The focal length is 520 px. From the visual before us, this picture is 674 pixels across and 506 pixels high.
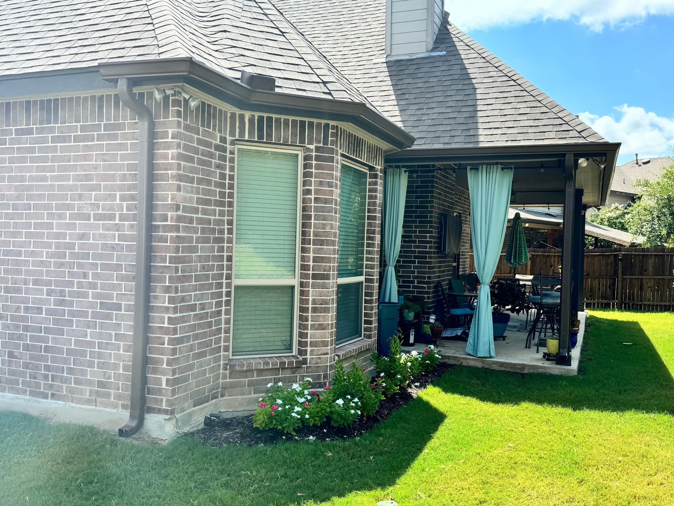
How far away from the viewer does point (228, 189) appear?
507 centimetres

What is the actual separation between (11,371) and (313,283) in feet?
10.1

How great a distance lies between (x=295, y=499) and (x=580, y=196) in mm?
10145

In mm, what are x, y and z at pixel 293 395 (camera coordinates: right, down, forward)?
(-411, 1359, 4977)

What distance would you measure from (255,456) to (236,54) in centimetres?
395

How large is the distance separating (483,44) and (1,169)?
8321 millimetres

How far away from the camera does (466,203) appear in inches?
442

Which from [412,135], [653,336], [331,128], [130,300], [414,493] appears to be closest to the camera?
[414,493]

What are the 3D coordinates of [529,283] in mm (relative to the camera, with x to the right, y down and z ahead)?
(5917, 924, 16047)

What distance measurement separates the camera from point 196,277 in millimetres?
4676

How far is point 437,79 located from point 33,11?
6356 millimetres

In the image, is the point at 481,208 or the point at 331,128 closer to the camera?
the point at 331,128

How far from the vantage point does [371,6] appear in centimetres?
1211

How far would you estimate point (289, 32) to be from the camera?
6.59m

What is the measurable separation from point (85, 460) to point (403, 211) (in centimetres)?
594

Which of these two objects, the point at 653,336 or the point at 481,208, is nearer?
the point at 481,208

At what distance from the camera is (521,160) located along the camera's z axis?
7.39 meters

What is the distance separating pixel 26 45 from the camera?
550 centimetres

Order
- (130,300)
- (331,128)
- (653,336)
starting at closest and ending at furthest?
(130,300) → (331,128) → (653,336)

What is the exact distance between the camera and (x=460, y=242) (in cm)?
1062

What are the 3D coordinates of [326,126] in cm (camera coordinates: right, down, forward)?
(-11, -132, 545)

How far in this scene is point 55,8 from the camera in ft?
20.0

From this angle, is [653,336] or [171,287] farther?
[653,336]
